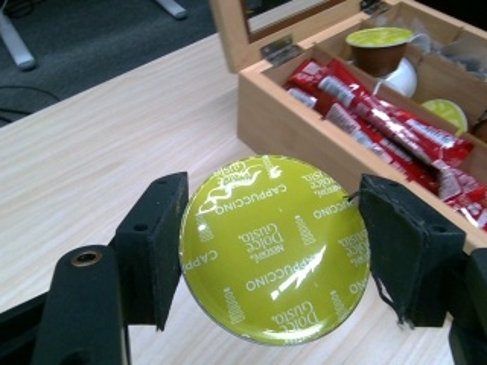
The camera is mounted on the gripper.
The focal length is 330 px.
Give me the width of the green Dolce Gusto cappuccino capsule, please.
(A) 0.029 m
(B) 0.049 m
(B) 0.049 m
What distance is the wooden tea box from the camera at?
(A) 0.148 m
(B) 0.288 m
(B) 0.288 m
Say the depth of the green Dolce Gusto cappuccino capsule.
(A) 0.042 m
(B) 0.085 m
(B) 0.085 m
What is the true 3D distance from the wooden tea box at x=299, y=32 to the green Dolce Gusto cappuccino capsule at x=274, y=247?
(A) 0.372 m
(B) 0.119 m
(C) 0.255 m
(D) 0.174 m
(C) 0.255 m
